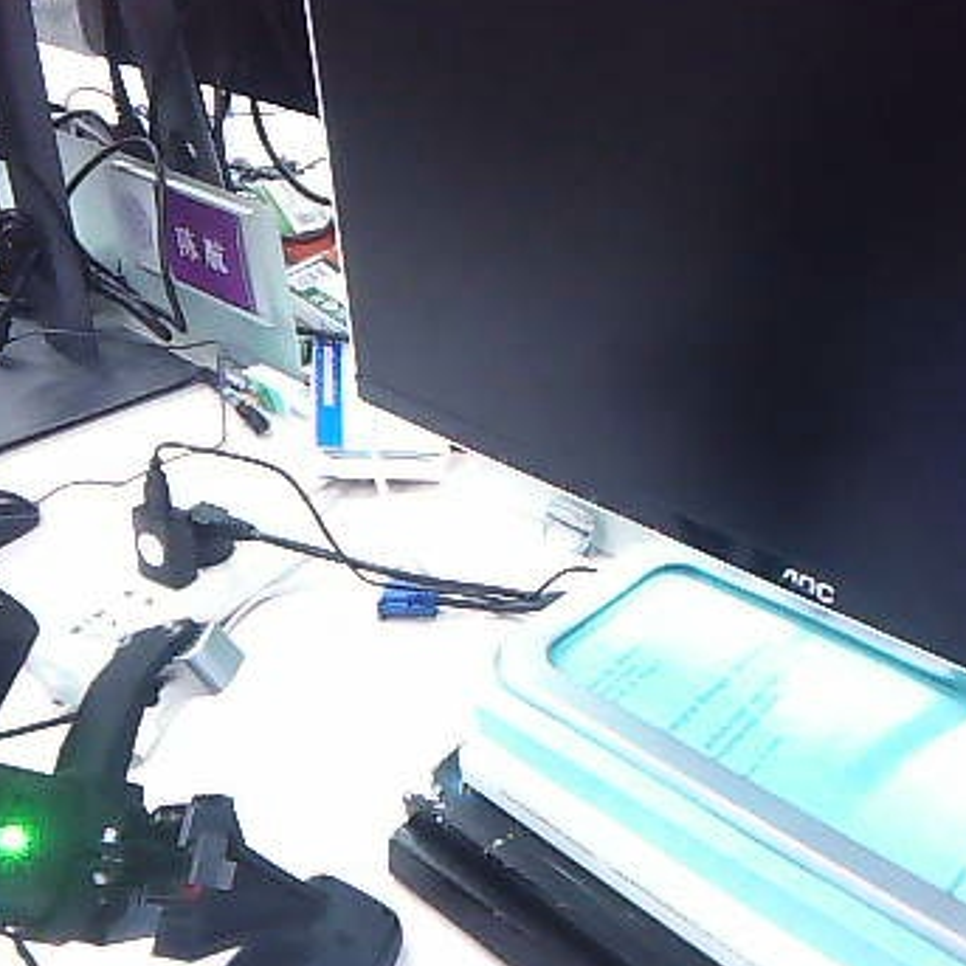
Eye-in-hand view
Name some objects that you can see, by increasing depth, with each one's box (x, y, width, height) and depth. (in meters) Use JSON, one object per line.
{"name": "black power adapter", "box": [132, 462, 121, 127], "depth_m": 0.762}
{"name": "purple name plate", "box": [163, 186, 93, 127], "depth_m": 1.005}

